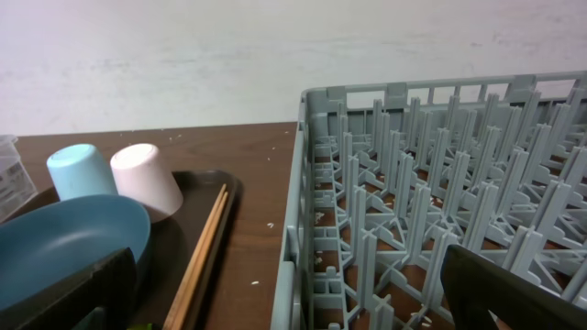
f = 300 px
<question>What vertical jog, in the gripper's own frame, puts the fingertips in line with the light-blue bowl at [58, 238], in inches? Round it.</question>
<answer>6 inches down</answer>
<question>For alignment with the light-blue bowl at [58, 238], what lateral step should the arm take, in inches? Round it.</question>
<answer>11 inches left</answer>
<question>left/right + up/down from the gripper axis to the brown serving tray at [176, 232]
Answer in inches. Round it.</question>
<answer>5 inches left, 6 inches down</answer>
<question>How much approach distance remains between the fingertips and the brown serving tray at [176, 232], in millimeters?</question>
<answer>~218 millimeters</answer>
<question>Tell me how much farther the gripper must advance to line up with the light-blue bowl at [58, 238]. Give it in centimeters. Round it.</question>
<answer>~21 centimeters</answer>
